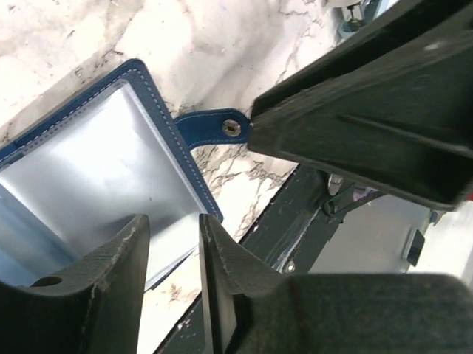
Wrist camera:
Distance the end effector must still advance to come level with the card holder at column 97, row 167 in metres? 0.006 m
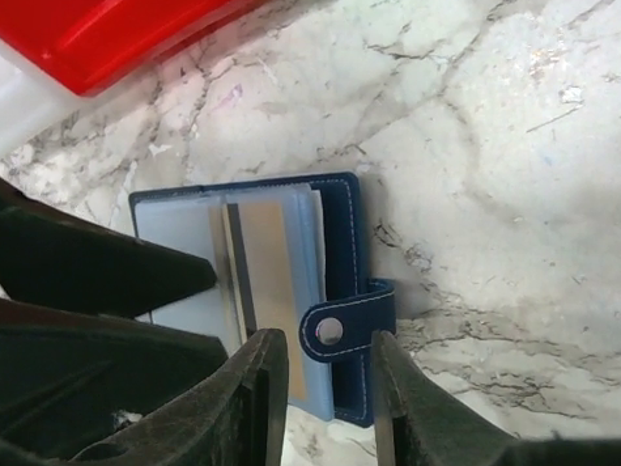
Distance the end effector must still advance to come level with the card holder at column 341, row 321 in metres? 0.039 m
